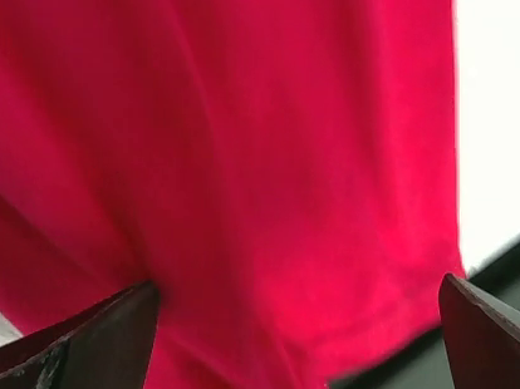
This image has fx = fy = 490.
Operator: I need to line up with the red cloth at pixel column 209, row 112. How far sideways?
(a) 2.6 cm left (b) 2.6 cm right
Robot: a
Operator: How far past the fingertips, in the pointing direction, is the red cloth?
(a) 2.3 cm (b) 4.1 cm
Robot: b
